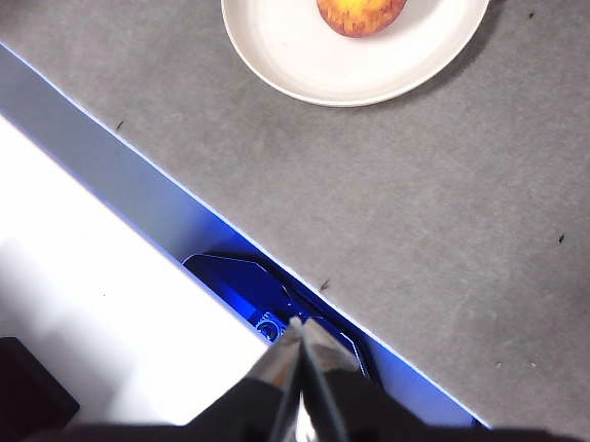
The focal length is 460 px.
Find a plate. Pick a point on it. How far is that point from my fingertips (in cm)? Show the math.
Where the fingertips would meet: pixel (302, 334), depth ≈ 13.4 cm
Plate: pixel (305, 57), depth ≈ 36.4 cm
Ahead = object depth - fingertip depth = 36.4 - 13.4 = 23.0 cm
Right of the fingertips ≈ 0.2 cm
Down from the fingertips ≈ -17.3 cm
Distance = sqrt(ahead^2 + right^2 + down^2) = sqrt(23.0^2 + 0.2^2 + (-17.3)^2) = 28.8 cm
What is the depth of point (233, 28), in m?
0.366
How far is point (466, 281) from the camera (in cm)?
32.0
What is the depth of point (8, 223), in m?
0.394
